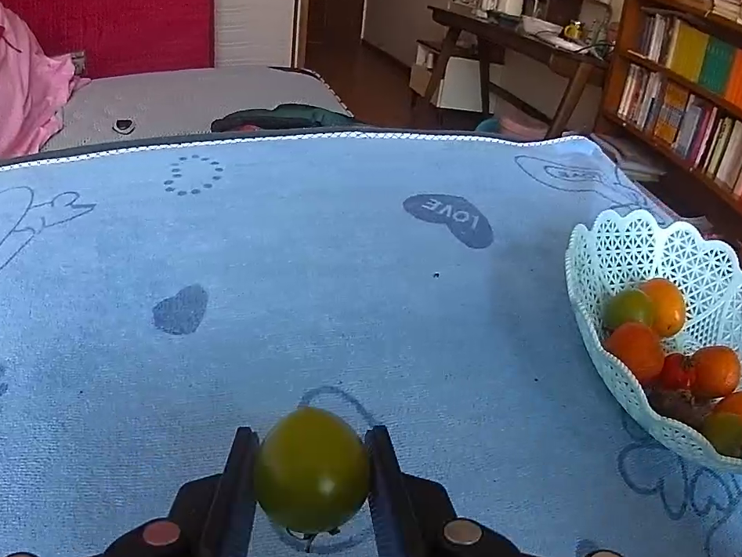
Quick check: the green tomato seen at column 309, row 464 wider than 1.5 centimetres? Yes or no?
Yes
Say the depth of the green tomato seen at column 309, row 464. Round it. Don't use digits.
Ten centimetres
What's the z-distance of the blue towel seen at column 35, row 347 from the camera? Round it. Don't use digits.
Twenty-three centimetres
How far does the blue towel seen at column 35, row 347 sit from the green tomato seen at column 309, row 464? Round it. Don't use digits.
Twenty centimetres
